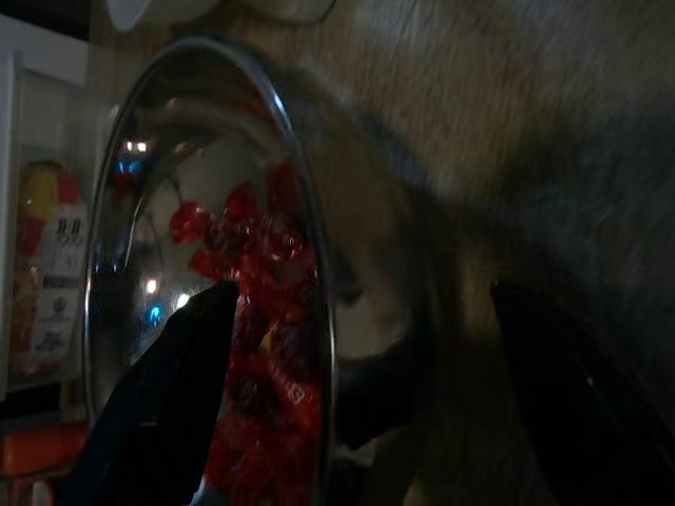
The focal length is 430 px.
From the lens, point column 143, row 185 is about 217 mm away.
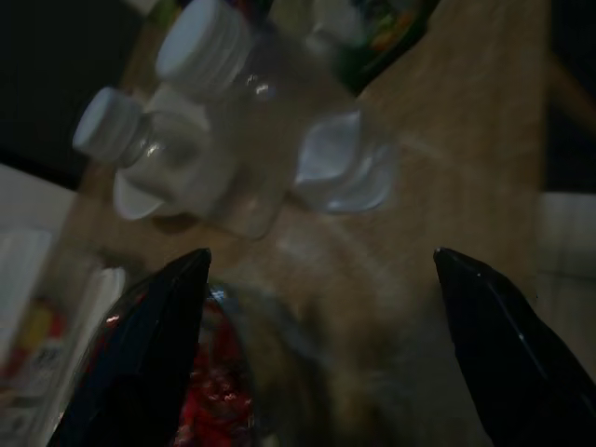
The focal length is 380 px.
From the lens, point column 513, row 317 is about 74 mm away.
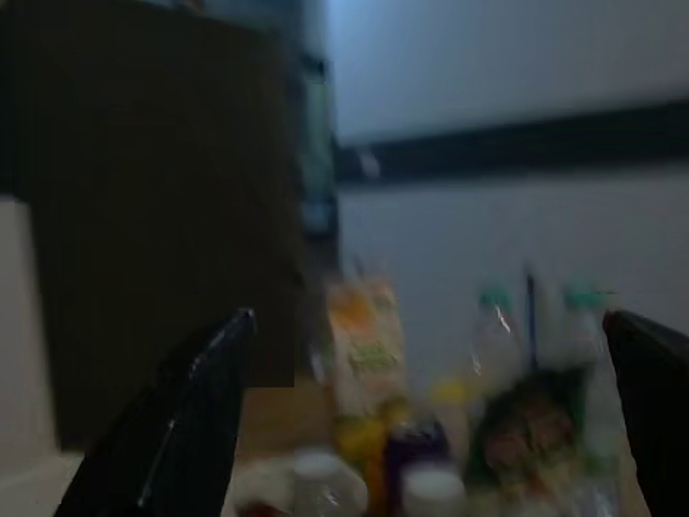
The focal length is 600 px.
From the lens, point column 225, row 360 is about 93 mm away.
